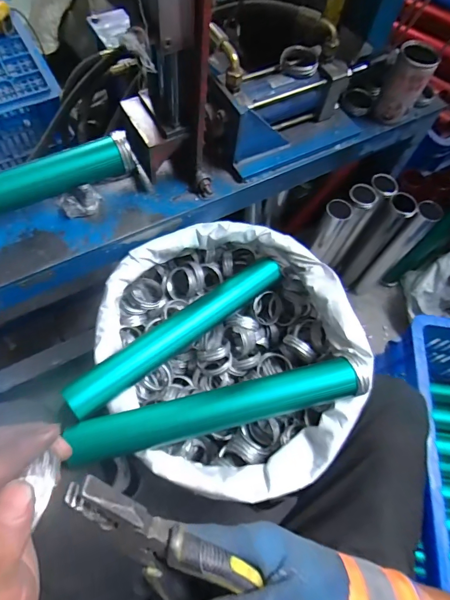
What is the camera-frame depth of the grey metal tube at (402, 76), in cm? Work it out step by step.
Edges: (425, 43), (385, 123)
Physical size across the view ≈ 15.5 cm
Apparent size = √((425 - 385)² + (123 - 43)²) = 89 px
Focal length ≈ 380 px
Distance from the camera = focal length · physical size / apparent size = 380 · 15.5 / 89 = 66.2 cm
